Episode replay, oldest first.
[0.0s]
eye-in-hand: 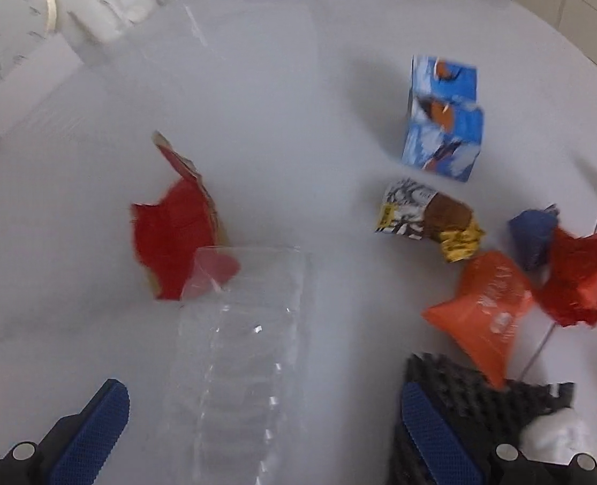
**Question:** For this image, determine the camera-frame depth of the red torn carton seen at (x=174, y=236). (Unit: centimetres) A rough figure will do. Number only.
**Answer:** 17

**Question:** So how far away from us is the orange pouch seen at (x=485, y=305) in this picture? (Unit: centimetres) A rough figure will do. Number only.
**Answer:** 14

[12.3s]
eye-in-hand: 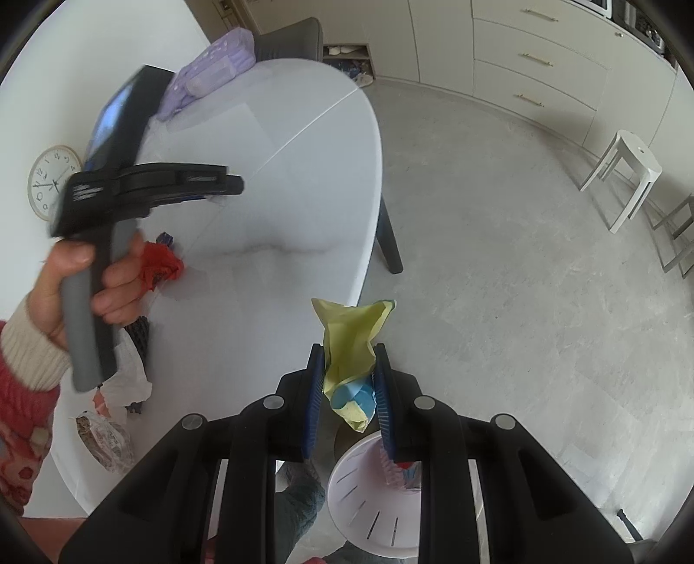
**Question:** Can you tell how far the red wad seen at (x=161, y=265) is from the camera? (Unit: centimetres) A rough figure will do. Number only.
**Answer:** 24

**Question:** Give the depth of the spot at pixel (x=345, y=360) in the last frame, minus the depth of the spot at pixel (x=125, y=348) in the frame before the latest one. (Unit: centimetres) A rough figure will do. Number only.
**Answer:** -8

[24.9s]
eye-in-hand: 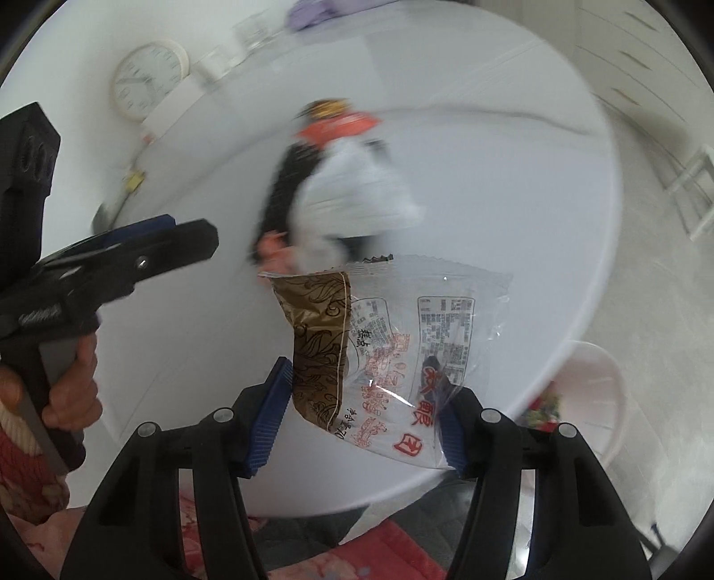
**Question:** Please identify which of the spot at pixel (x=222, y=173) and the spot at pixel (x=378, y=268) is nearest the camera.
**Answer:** spot at pixel (x=378, y=268)

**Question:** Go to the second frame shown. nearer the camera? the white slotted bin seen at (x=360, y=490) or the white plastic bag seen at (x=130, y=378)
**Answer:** white plastic bag

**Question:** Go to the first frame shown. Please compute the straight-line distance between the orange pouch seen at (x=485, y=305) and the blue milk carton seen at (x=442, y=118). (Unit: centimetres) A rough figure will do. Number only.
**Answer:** 12

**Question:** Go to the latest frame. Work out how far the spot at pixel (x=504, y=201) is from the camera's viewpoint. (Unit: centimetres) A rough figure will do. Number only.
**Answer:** 19

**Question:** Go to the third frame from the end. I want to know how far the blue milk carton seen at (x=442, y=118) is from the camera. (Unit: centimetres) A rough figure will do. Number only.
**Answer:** 19

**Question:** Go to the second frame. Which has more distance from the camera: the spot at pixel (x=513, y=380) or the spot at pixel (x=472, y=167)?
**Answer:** spot at pixel (x=472, y=167)

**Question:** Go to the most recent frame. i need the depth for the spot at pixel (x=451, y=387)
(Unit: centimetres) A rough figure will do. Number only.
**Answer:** 9

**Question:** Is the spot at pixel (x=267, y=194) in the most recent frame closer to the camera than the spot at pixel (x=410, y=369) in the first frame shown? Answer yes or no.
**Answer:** No.

